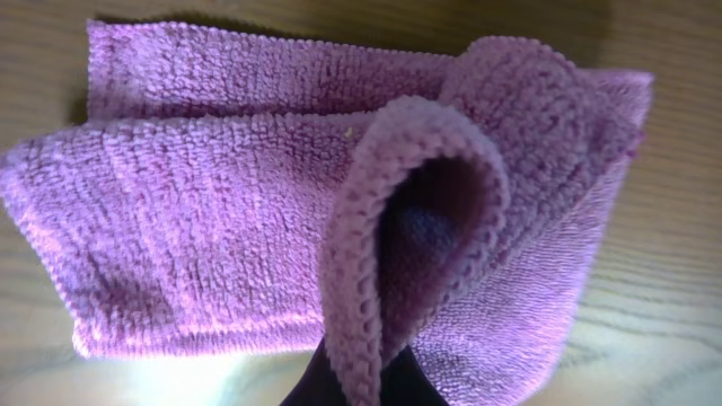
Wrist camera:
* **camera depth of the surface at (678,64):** 14.3 centimetres
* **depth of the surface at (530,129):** 9.6 centimetres
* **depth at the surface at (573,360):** 19.2 centimetres
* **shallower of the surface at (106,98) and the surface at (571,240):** the surface at (106,98)
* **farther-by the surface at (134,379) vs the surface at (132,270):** 3.6 centimetres
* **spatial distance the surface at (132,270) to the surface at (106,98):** 5.5 centimetres
